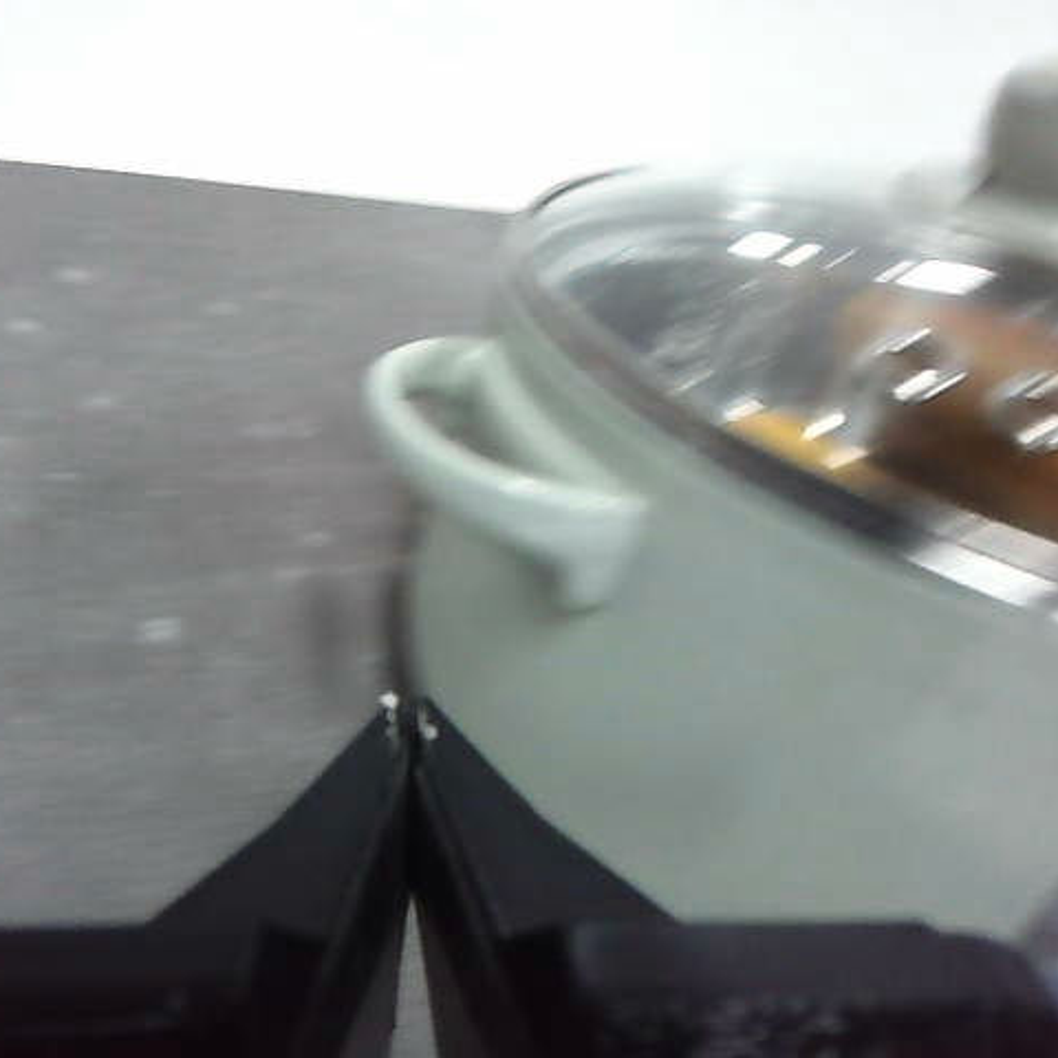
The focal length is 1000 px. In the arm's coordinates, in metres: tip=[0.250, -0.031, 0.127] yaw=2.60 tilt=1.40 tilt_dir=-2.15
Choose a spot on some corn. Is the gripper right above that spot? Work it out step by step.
Corn: at (988, 428)
Going straight down, the gripper lands: below the image
Offset right in the image ~ 0.095 m
Offset up in the image ~ 0.059 m
Image right, in the arm's axes = (cos(yaw), sin(yaw)) = (cos(2.60), sin(2.60)) = (-0.857, 0.516)
Image up, in the arm's axes = (-sin(yaw), cos(yaw)) = (-0.516, -0.857)
Move = offset right * image right + offset up * image up = 0.095 * (-0.857, 0.516) + 0.059 * (-0.516, -0.857) = (-0.112, -0.002) m
Goal = tip + move = (0.250, -0.031) + (-0.112, -0.002) = (0.138, -0.033) m
Length of the move = sqrt((-0.112)**2 + (-0.002)**2) = 0.112 m
Lined up (within 0.02 m)? 0.112 >= 0.02, so no
